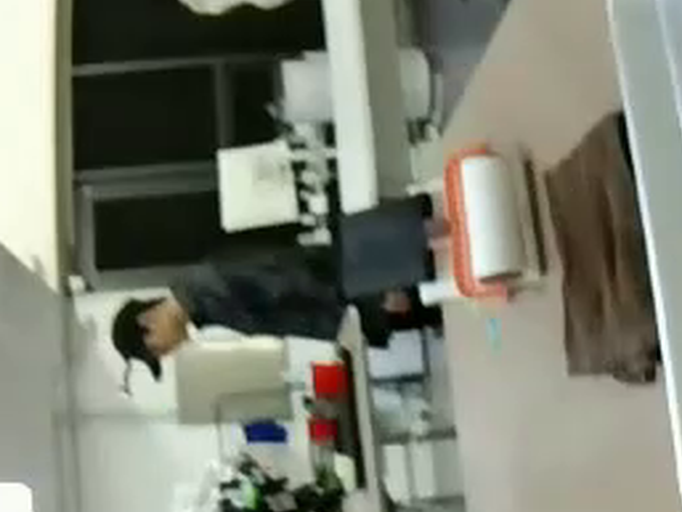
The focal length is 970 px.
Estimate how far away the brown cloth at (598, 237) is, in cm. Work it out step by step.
Physical size ~ 16.3 cm
Edge pixels: (586, 136), (616, 379)
Size in the image = sqrt((616 - 586)**2 + (379 - 136)**2) = 245 px
Distance = focal length * physical size / size in the image = 970 * 16.3 / 245 = 64.5 cm
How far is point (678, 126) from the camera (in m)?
0.510
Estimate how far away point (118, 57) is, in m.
5.878
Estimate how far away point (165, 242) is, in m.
5.848
